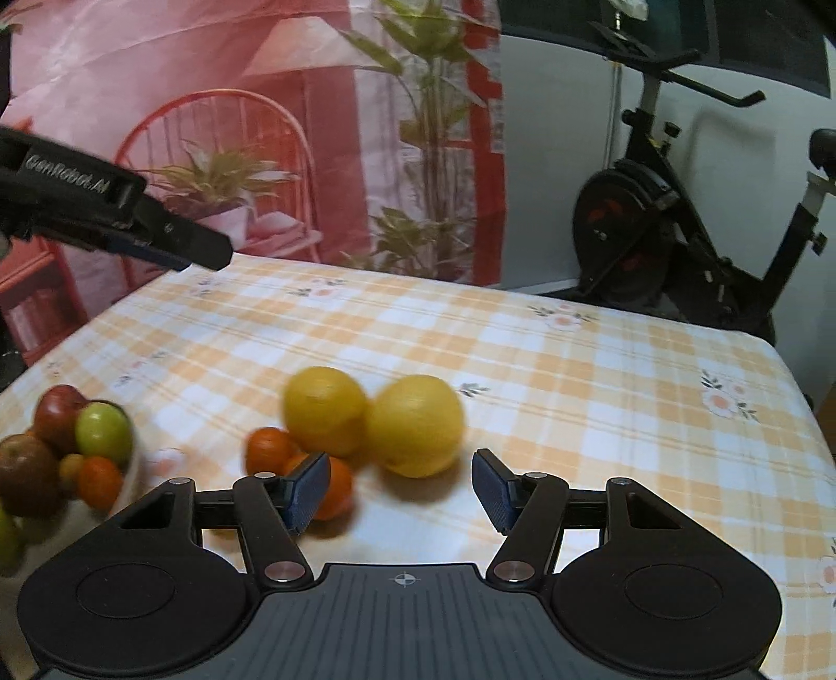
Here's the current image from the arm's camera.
Operator: A person faces the camera. To push the yellow lemon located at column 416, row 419 toward the green apple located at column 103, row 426, which way should they slide it, their right or left?
Robot: Right.
Operator: Does nudging the green apple on its right side, as the camera sees it, move it closer or farther, relative to the yellow lemon?
Robot: Farther.
